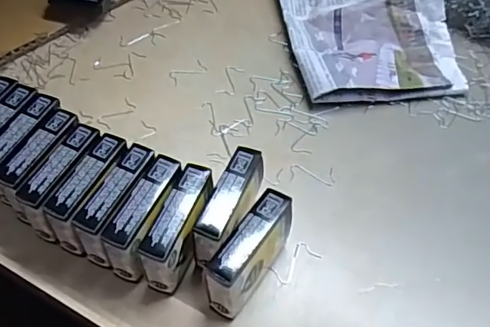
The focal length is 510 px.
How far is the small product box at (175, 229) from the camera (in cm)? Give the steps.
Edge pixels: (210, 170), (148, 286)
True size ≈ 9.0 cm
Apparent size = √((210 - 148)² + (286 - 170)²) = 132 px
Depth = focal length × true size / apparent size = 510 × 9.0 / 132 = 34.8 cm
